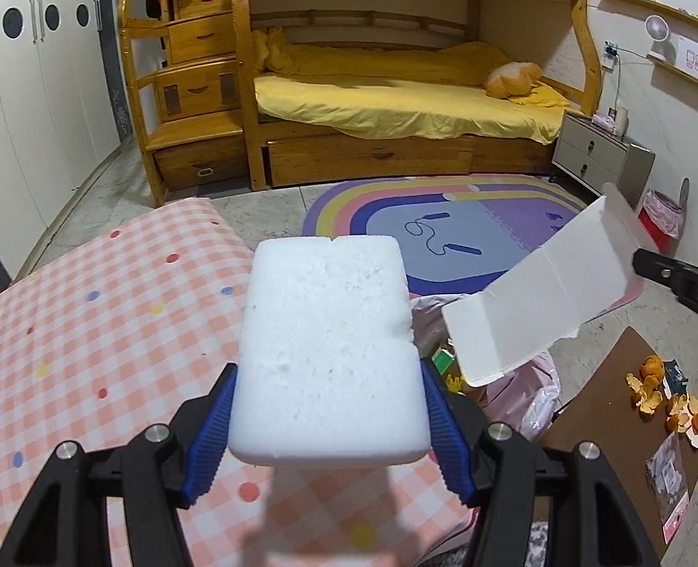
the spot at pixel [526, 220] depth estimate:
119.4 centimetres
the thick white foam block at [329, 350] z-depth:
11.1 centimetres
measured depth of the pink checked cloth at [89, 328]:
23.3 centimetres
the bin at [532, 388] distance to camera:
40.5 centimetres
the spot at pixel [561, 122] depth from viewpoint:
134.2 centimetres
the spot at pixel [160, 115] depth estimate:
121.1 centimetres
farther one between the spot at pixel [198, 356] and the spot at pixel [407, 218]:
The spot at pixel [407, 218]
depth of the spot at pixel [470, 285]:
90.9 centimetres
